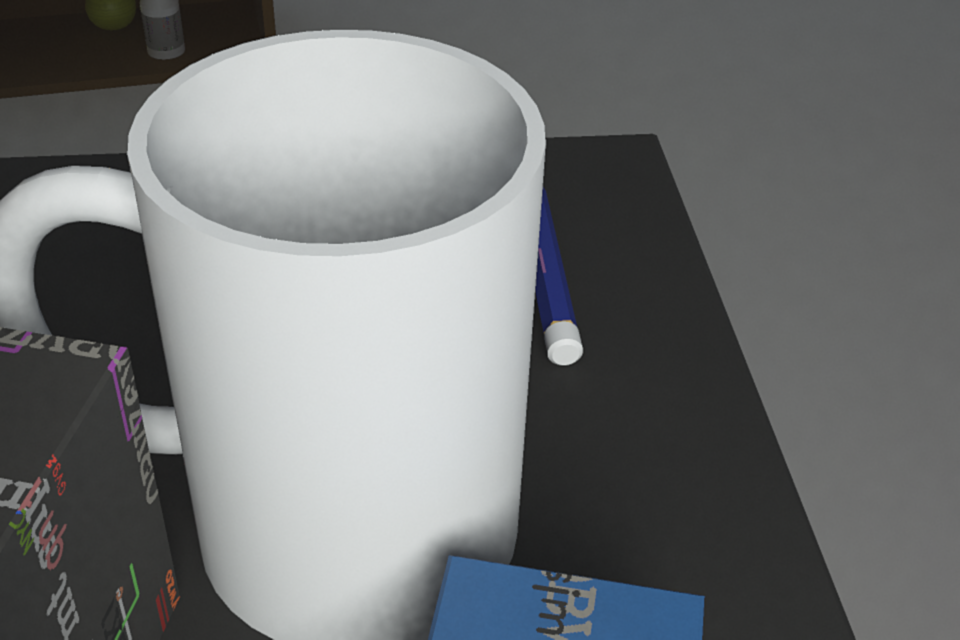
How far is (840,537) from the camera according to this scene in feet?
4.502

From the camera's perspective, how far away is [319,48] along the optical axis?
0.236m

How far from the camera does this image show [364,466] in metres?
0.216

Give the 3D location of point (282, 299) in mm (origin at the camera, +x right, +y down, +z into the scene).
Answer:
(-30, -3, 192)

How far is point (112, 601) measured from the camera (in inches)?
8.86

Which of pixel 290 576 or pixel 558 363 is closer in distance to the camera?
pixel 290 576

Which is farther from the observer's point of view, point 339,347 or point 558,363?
point 558,363

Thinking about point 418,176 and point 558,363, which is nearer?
point 418,176

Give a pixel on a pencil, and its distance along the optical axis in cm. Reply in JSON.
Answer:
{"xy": [554, 295], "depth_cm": 32.5}

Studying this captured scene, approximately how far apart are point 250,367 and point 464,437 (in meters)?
0.041

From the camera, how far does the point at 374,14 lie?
2249mm

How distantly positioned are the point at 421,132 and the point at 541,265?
0.313 ft

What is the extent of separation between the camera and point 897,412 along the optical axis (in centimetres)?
152.1

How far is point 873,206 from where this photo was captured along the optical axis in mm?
1845

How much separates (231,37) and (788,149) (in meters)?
0.940

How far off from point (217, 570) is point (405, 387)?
0.074m

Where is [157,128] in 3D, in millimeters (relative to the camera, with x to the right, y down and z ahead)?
(-55, -33, 216)

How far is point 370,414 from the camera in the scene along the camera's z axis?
20.8cm
